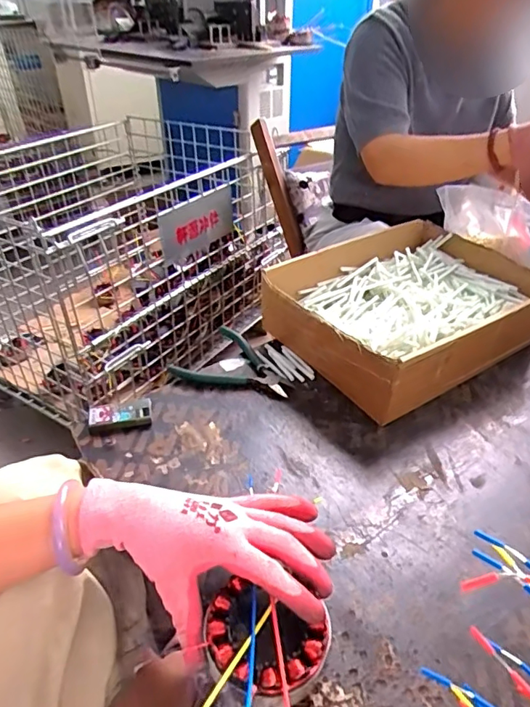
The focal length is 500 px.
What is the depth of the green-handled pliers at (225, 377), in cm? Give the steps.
Edge pixels: (167, 368), (281, 383)
Physical size across the view ~ 14.7 cm
Size in pixels = sqrt((281 - 167)**2 + (383 - 368)**2) = 115 px
Depth = focal length * physical size / size in pixels = 500 * 14.7 / 115 = 63.9 cm
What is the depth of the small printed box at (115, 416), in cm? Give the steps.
Edge pixels: (87, 420), (151, 411)
Physical size across the view ~ 7.2 cm
Size in pixels = sqrt((151 - 87)**2 + (420 - 411)**2) = 65 px
Depth = focal length * physical size / size in pixels = 500 * 7.2 / 65 = 55.4 cm
